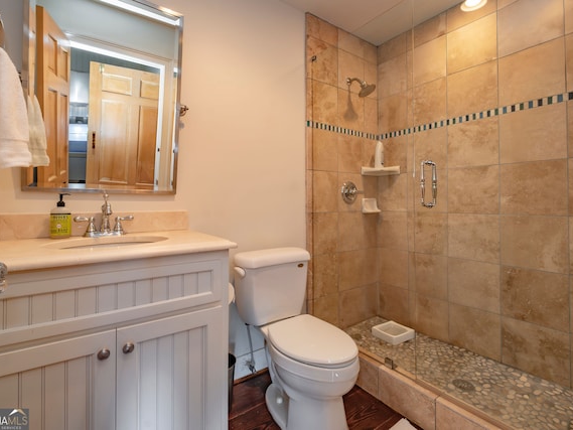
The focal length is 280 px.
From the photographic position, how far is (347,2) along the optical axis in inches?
70.7

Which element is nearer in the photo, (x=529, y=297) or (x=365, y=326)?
(x=529, y=297)

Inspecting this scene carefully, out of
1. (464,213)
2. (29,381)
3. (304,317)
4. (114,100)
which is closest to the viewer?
(29,381)

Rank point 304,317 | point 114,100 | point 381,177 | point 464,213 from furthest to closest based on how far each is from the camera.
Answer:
point 381,177, point 464,213, point 304,317, point 114,100

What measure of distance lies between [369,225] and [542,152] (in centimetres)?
111

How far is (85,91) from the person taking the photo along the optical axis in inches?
48.9

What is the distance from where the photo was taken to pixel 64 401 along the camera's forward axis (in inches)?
31.2

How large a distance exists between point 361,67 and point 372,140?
561 millimetres

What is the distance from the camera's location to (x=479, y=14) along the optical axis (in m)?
1.73

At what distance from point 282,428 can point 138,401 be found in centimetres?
73

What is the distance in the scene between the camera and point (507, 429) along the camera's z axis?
45.1 inches

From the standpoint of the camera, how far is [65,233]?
1.15 m

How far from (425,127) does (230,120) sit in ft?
4.54

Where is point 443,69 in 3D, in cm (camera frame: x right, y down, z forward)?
(107, -99, 191)

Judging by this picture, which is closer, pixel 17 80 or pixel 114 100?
pixel 17 80

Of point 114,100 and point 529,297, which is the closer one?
point 114,100

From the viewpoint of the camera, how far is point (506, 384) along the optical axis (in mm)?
1469

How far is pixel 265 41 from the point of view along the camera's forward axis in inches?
68.1

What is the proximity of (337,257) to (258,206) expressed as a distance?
73cm

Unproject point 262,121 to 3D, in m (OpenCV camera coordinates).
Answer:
(-0.15, -0.57, 1.72)

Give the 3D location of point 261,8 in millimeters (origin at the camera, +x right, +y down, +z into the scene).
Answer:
(-153, -1254, 1707)

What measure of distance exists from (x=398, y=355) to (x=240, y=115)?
1720 mm

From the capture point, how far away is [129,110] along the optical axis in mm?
1347
